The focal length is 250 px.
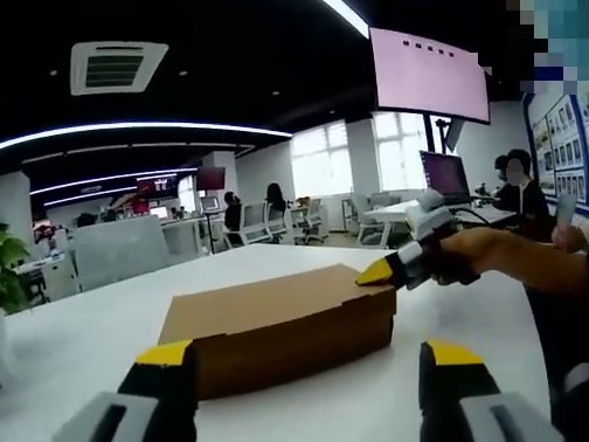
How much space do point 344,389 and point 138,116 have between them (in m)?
4.279

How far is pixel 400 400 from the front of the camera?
198 millimetres

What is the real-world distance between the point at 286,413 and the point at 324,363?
89mm

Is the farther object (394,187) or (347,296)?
(394,187)

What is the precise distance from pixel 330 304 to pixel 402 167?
5.267m

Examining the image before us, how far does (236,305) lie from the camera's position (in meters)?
0.309

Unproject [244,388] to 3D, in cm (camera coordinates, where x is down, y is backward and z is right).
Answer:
(20.3, -24.6, -6.3)

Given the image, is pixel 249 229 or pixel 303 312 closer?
pixel 303 312

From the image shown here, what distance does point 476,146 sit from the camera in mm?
3538

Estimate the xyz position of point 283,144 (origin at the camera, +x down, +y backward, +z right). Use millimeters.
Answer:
(-2048, -6386, -302)

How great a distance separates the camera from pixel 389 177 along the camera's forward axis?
5.064m

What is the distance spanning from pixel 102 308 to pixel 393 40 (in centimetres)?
133.9

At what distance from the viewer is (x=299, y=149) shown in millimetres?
6333

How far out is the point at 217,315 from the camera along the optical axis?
0.281m

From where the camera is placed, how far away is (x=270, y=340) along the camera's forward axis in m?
0.251

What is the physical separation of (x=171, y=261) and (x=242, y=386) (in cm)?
94.4

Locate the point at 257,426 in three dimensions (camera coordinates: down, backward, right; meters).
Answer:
(0.213, -0.190, -0.041)

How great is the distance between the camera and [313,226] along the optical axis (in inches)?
200.32

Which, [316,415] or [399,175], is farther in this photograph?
[399,175]

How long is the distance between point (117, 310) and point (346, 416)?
0.614m

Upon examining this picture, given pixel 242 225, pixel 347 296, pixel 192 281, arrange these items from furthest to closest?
pixel 242 225 > pixel 192 281 > pixel 347 296

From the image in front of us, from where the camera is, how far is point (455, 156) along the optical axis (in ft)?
3.101

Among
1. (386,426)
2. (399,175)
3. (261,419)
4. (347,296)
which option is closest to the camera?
(386,426)
